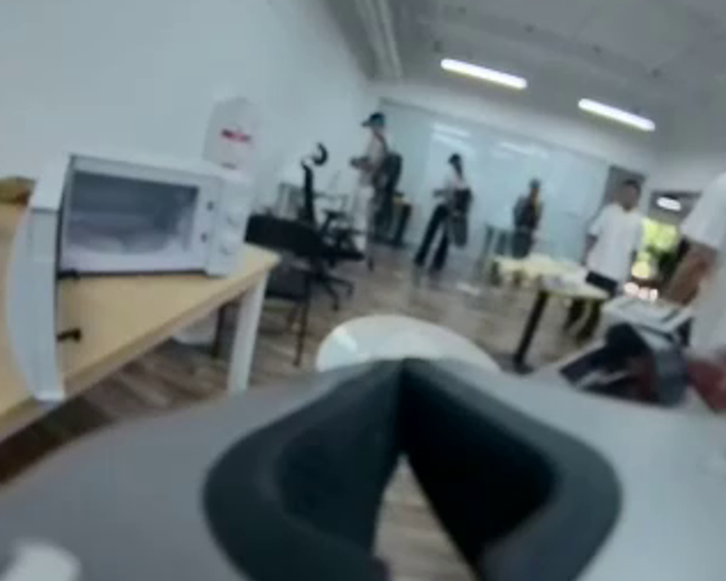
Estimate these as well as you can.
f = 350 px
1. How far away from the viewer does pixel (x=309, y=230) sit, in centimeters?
158.7
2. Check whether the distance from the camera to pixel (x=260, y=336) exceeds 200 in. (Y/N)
N
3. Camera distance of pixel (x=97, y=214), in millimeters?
666
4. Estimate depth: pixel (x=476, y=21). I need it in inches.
146.5
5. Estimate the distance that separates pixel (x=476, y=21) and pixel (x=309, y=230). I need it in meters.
4.456
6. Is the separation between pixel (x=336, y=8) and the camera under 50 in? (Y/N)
N
